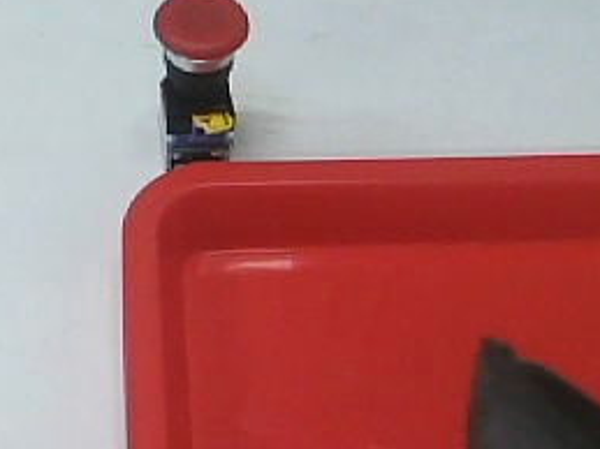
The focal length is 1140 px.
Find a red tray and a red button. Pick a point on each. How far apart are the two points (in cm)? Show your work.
Red tray: pixel (309, 306), depth ≈ 45.6 cm
Red button: pixel (202, 24), depth ≈ 45.6 cm
Offset in the image plane ≈ 12.1 cm
Depth offset = 45.6 - 45.6 = 0.0 cm
Distance = √(offset in the image plane² + depth offset²) = √(12.1² + 0.0²) = 12.1 cm
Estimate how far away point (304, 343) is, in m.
0.445
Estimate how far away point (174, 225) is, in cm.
45.7
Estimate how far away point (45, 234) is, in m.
0.477
